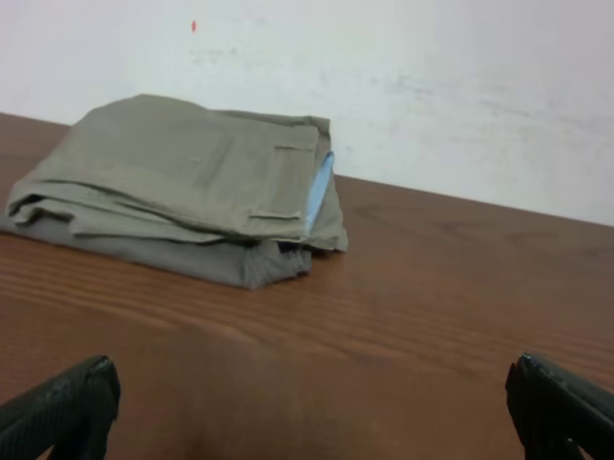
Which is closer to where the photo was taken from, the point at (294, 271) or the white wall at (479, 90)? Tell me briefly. That's the point at (294, 271).
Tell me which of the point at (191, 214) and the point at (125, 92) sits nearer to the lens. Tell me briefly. The point at (191, 214), I think.
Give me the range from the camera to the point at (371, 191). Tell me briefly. 59.0 cm, roughly.
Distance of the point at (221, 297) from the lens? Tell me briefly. 35.9 cm.
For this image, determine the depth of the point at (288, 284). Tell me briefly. Maybe 38.8 cm.
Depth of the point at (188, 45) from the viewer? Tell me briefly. Depth: 54.6 cm.
